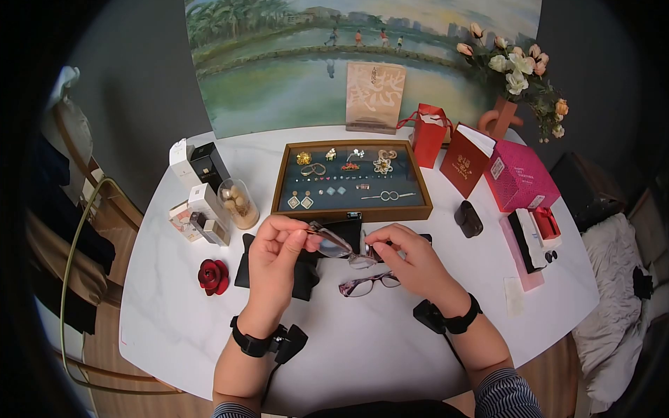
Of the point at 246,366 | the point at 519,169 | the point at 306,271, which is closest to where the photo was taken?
the point at 246,366

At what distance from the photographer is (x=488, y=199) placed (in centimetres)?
50.0

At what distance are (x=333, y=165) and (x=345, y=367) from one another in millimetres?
471

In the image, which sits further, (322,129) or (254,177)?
(322,129)

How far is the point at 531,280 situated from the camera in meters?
0.325

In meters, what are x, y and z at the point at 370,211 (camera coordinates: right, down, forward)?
(0.076, 0.006, 0.451)

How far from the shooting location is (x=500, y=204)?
47.3cm

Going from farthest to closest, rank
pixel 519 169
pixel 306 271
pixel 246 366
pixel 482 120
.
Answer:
pixel 482 120
pixel 519 169
pixel 306 271
pixel 246 366

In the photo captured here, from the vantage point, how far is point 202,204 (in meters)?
0.389

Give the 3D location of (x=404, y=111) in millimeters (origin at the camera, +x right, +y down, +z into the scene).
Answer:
(234, -342, 666)

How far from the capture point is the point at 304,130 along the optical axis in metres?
0.695

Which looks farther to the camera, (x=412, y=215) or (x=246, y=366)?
(x=412, y=215)

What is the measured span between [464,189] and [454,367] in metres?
0.434

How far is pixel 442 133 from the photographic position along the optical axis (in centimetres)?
46.9

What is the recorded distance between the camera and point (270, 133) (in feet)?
2.267

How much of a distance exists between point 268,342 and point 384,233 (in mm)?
216

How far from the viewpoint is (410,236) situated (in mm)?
260

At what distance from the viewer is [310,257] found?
0.373 m

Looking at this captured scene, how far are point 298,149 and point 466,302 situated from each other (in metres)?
0.533

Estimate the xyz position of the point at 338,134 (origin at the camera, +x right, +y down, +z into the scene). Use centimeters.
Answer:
(1.0, -23.1, 64.3)

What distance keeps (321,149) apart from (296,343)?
485mm

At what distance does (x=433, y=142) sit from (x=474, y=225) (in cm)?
23.6

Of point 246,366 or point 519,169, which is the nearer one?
point 246,366
